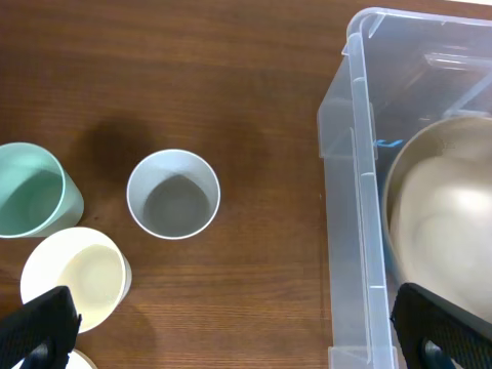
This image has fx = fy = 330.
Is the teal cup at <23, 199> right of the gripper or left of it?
left

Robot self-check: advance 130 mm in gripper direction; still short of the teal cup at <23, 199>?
yes

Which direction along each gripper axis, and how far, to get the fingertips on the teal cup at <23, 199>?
left by 214 mm, then down by 85 mm, then forward by 218 mm

